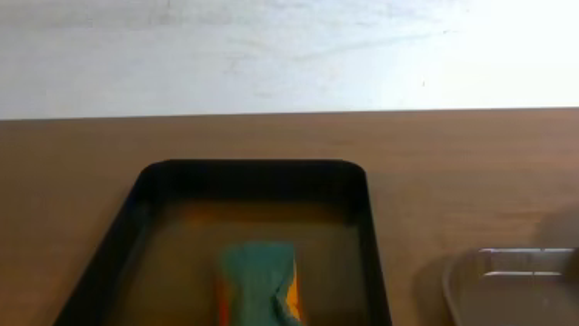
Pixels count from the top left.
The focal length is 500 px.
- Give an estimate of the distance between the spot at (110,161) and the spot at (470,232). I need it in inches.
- 14.2 inches or so.
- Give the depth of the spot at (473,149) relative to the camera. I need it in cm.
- Looks like 53.7 centimetres.
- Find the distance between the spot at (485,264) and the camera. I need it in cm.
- 36.3 centimetres, roughly.
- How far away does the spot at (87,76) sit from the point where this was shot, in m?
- The camera is 0.607 metres from the spot at (87,76).
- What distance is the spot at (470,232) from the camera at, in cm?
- About 40.9 centimetres.
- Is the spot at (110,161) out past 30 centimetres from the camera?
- yes
